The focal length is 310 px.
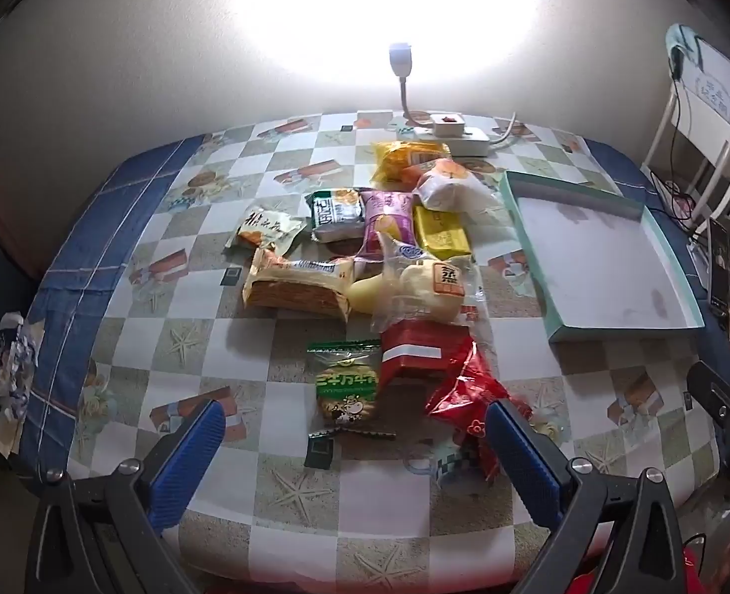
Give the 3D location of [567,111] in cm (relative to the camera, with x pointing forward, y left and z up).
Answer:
(45.5, -43.1, 39.9)

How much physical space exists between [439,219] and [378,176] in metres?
0.106

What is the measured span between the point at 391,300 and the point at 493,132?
0.435m

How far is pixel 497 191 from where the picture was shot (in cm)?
36.8

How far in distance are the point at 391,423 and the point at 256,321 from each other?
0.151 m

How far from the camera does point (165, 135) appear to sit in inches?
20.06

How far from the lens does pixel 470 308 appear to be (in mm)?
237

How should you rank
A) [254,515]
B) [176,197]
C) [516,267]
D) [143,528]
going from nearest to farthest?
1. [143,528]
2. [254,515]
3. [516,267]
4. [176,197]

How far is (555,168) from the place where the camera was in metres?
0.410

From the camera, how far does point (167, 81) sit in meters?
0.409

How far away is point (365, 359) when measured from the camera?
230mm

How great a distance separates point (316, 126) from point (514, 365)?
488mm

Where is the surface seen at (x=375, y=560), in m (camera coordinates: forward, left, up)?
(0.158, -0.009, -0.186)

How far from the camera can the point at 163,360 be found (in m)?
0.250

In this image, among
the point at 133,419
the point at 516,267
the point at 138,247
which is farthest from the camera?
the point at 138,247

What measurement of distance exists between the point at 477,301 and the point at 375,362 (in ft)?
0.383

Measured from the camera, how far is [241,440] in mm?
212

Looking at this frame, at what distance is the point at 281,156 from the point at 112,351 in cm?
36.5

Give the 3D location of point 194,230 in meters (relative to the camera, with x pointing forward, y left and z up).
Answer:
(0.349, 0.221, 0.090)

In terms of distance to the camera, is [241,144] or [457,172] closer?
[457,172]

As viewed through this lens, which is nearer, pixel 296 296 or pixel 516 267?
pixel 296 296

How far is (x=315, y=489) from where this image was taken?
0.191 metres

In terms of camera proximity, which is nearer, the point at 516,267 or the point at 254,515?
the point at 254,515
